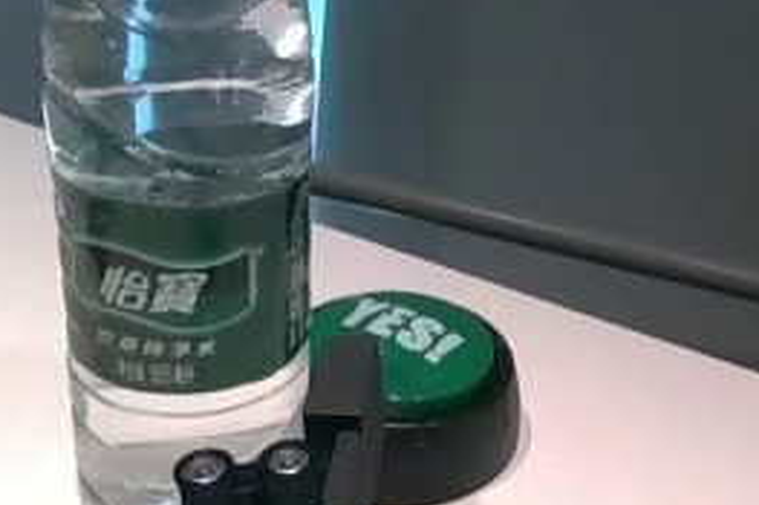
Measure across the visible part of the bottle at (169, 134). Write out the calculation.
Physical size ≈ 5.9 cm
Opposite edges: (47, 134), (310, 134)
Apparent size = 310 - 47 = 263 px
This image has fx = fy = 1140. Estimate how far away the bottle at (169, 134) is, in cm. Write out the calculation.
Depth = focal length * physical size / apparent size = 1140 * 5.9 / 263 = 25.6 cm
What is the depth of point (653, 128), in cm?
95.8
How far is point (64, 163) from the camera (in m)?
0.261
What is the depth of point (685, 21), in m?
0.909
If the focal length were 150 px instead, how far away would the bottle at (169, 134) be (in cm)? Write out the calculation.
Depth = focal length * physical size / apparent size = 150 * 5.9 / 263 = 3.4 cm
